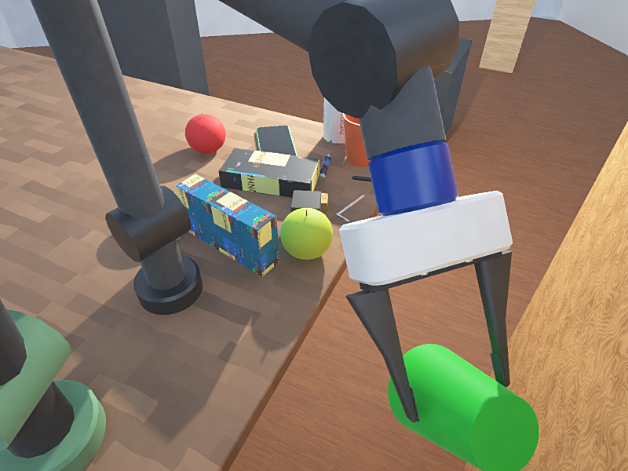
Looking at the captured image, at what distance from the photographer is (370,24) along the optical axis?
0.822 feet

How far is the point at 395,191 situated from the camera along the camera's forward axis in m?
0.280

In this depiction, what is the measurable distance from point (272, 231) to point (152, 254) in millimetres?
167

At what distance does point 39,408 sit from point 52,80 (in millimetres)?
1065

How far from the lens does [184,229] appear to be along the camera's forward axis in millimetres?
563

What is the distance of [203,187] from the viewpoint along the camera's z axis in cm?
67.8

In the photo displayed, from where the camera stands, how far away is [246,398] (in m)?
0.527

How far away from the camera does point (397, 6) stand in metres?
0.260

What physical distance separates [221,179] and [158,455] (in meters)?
0.488

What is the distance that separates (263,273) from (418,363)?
0.375m

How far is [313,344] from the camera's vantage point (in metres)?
1.534

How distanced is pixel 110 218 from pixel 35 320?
6.26 inches

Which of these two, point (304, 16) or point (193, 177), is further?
point (193, 177)

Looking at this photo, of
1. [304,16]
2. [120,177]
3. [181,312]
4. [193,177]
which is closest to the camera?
[304,16]

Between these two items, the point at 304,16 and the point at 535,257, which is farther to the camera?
the point at 535,257

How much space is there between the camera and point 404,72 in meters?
0.261

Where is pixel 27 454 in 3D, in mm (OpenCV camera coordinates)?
(-285, 219, 437)

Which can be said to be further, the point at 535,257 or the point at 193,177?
the point at 535,257

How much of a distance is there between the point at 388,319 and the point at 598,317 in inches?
17.97

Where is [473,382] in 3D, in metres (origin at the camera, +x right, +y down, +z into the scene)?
(0.104, 0.095, 0.284)

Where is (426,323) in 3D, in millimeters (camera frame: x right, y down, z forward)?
(412, 320, 1605)

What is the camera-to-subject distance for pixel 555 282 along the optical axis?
0.899 meters

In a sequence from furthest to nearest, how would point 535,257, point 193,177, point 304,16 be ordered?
point 535,257 > point 193,177 > point 304,16
